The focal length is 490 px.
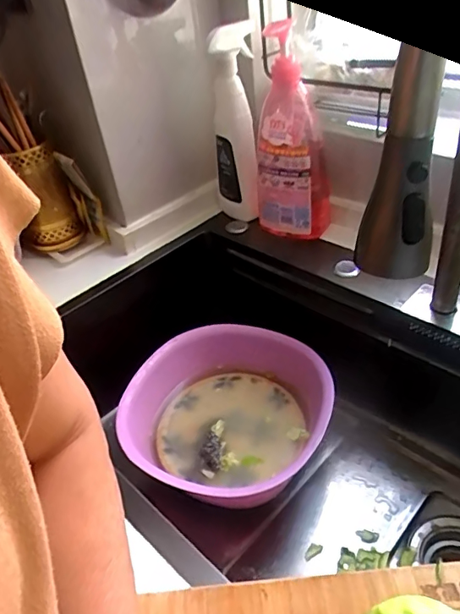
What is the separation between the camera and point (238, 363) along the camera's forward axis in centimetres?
69.3

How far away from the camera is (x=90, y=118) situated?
2.061 ft

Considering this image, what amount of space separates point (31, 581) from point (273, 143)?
52.9cm

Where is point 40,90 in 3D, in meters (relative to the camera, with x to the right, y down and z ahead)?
(-0.254, -0.289, 0.658)

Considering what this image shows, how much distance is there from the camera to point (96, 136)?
25.34 inches

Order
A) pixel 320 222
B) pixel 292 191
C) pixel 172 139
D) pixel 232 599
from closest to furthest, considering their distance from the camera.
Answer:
pixel 232 599, pixel 292 191, pixel 320 222, pixel 172 139

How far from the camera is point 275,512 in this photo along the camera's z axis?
606 millimetres

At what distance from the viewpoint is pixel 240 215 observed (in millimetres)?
732

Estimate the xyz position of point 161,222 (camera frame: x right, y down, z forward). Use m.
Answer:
(-0.119, -0.145, 0.848)

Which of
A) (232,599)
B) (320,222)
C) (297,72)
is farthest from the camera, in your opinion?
(320,222)

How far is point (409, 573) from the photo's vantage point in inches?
13.37

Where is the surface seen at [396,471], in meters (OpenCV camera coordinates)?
(0.213, 0.211, 0.630)

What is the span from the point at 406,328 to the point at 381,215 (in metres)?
0.281

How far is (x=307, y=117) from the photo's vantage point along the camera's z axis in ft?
1.950

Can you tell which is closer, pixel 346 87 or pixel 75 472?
pixel 75 472

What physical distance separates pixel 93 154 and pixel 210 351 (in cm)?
31.5

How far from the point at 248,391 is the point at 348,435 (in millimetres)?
149

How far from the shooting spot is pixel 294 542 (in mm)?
577

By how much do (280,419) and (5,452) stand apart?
0.488 meters

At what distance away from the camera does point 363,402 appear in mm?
677

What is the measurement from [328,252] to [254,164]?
0.154 metres

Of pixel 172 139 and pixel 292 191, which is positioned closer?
pixel 292 191
